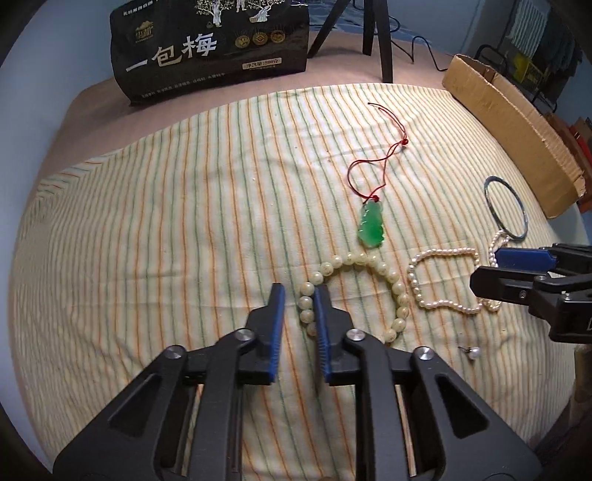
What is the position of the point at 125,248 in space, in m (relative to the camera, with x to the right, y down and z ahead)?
(-0.121, 0.011, 0.128)

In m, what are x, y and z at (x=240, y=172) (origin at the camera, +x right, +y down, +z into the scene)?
(-0.040, -0.044, 0.156)

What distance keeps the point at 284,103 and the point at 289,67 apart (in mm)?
85

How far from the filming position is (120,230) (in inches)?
5.26

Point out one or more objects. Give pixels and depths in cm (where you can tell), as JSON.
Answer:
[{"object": "single pearl stud", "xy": [474, 352], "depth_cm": 10.1}, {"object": "black printed bag", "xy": [211, 48], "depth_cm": 17.6}, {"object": "cardboard box", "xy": [518, 122]}, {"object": "tripod", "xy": [384, 46], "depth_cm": 20.4}, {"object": "bead bracelet", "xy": [402, 296]}, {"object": "blue bangle", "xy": [505, 205]}]

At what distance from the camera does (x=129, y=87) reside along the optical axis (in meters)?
0.17

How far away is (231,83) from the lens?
0.723ft

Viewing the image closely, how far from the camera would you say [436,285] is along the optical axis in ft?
0.40

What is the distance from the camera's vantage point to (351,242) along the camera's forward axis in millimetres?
135

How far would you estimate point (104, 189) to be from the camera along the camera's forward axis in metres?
0.15

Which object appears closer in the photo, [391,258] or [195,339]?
[195,339]

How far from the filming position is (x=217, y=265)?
127 millimetres

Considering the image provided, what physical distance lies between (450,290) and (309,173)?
0.13m

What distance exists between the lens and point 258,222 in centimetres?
14.0

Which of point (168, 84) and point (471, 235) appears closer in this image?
point (471, 235)

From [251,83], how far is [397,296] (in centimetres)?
25.6

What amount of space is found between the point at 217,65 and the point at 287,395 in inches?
11.99

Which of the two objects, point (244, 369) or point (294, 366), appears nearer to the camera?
point (244, 369)
